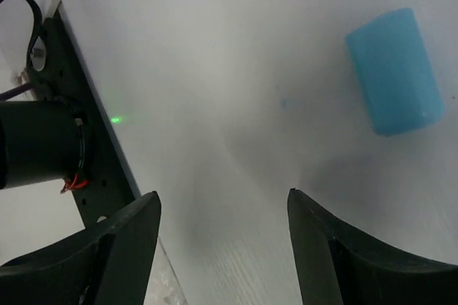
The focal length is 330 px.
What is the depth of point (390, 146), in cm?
12.9
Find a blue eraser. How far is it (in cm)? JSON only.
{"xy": [389, 55], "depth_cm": 11.5}
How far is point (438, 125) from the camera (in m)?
0.117
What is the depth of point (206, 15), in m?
0.178
